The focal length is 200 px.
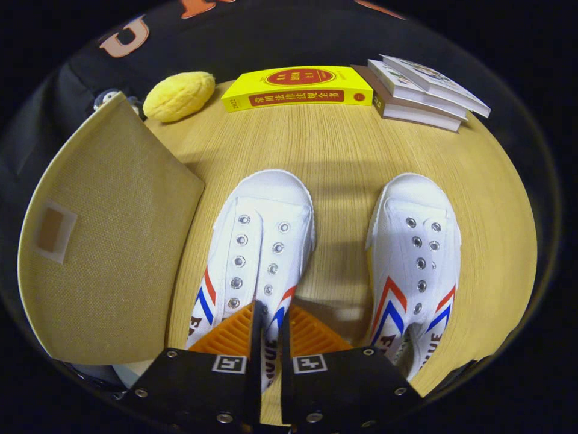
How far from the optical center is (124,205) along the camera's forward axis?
4.71 inches

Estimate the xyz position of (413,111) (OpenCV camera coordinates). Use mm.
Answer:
(197, -188, 218)

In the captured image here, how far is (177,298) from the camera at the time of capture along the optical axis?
0.594 ft

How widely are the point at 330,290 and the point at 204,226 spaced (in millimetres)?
161

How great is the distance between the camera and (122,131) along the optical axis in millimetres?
103

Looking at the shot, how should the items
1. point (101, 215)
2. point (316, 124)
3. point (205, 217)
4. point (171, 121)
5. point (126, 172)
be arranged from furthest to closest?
point (171, 121)
point (316, 124)
point (205, 217)
point (126, 172)
point (101, 215)

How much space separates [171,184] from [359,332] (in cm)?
25.0

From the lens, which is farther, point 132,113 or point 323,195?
point 323,195

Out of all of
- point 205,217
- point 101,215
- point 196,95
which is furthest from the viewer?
point 196,95

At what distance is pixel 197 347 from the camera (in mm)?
70

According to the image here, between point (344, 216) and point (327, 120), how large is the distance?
17.4cm

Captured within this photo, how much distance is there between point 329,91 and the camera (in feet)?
0.845

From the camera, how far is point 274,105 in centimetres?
29.5

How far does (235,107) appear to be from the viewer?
303 mm

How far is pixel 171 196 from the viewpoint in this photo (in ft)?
0.590

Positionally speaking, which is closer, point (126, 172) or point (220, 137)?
point (126, 172)

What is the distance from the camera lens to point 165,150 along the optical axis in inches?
6.50

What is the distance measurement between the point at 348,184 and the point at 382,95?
20.1 cm

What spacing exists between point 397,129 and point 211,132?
0.304m

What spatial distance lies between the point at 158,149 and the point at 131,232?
0.095m

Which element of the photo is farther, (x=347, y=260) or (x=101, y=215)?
(x=347, y=260)

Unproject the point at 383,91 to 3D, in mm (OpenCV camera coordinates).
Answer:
(161, -235, 233)

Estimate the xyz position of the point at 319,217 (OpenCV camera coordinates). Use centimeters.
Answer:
(3.1, 0.1, 19.8)
